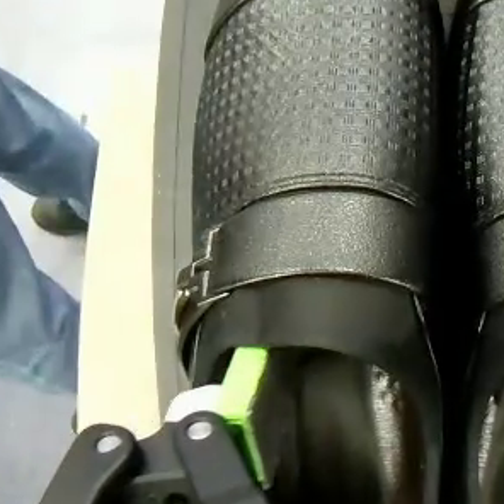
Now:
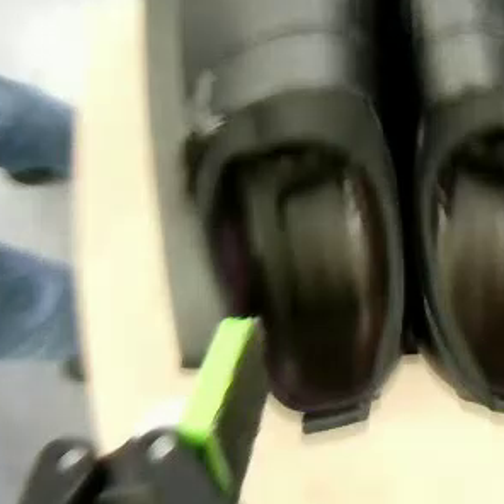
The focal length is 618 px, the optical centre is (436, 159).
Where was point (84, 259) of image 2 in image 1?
[80, 356]
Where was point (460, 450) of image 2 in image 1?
out of view
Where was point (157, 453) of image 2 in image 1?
on the gripper
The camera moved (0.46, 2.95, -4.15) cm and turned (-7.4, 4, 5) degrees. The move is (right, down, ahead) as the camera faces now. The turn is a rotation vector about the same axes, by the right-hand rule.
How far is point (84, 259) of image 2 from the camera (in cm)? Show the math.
In image 1: (80, 356)
Lens distortion: too large to triangulate
Estimated depth: about 34.3 cm
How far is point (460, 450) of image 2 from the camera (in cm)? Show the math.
In image 1: out of view, so can't triangulate
Estimated depth: about 34.8 cm
